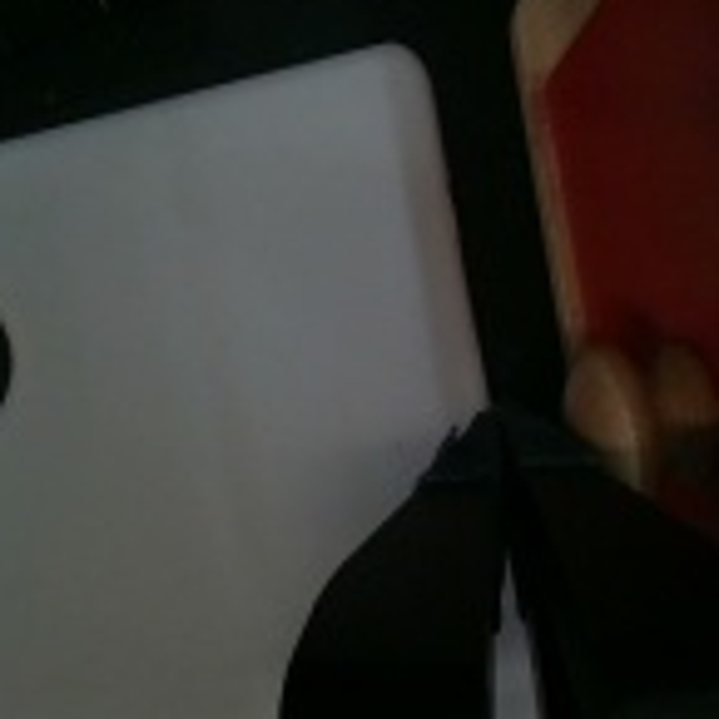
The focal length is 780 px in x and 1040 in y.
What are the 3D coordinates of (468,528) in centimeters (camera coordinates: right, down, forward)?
(1.4, 1.6, 9.8)

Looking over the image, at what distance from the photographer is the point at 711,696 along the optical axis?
0.067 metres

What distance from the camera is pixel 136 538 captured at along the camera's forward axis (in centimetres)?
16.5

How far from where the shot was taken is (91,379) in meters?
0.165

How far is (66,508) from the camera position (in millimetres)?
164

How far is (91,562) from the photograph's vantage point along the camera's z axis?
164 millimetres

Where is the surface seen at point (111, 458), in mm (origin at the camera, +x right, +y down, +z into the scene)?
(-50, 15, 165)

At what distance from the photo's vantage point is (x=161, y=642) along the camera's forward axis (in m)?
0.166

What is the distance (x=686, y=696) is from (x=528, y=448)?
5.3cm

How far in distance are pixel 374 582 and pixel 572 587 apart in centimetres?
2.2

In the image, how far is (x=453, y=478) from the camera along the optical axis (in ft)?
0.367

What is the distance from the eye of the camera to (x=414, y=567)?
9.0cm

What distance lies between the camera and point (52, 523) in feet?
0.537

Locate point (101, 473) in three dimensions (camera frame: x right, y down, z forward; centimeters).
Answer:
(-5.2, 1.7, 16.5)
